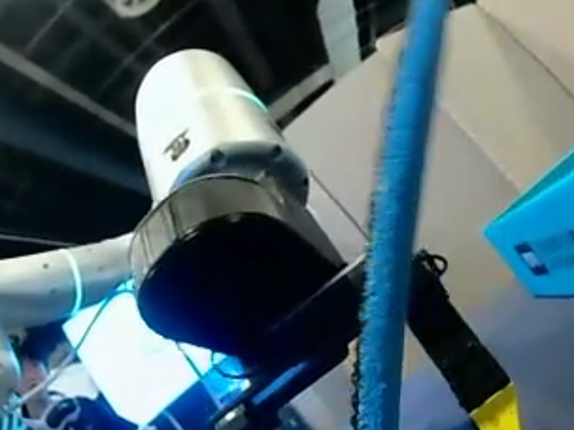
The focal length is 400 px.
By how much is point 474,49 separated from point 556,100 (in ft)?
1.690

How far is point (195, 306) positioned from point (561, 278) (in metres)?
0.459

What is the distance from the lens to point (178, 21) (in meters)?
4.334

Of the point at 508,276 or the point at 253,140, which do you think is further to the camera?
the point at 508,276

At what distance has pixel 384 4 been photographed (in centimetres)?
511.3

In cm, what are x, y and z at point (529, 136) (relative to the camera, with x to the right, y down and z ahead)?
(113.2, -43.8, 165.4)

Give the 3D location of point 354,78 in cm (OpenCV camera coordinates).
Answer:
(30.3, -70.4, 192.9)

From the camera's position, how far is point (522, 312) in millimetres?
525

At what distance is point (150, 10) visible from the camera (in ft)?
13.179

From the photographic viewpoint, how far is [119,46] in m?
4.193

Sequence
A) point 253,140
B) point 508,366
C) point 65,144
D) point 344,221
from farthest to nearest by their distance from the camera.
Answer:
point 65,144 → point 344,221 → point 508,366 → point 253,140

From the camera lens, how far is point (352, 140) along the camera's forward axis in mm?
1922

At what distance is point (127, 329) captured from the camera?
1758 mm

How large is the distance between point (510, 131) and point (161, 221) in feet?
6.312

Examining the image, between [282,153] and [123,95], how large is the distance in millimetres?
5277

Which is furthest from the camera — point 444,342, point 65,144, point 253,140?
point 65,144

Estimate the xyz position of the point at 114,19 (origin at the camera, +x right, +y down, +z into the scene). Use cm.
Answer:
(-206.5, -227.9, 385.5)

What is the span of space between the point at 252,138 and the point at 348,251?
1.745 meters

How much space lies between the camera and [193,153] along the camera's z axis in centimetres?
21.5

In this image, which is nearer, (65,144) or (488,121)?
(488,121)

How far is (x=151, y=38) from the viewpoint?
14.249 ft

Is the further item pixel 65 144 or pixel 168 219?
pixel 65 144

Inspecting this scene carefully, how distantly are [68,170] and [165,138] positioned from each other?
570.5 centimetres
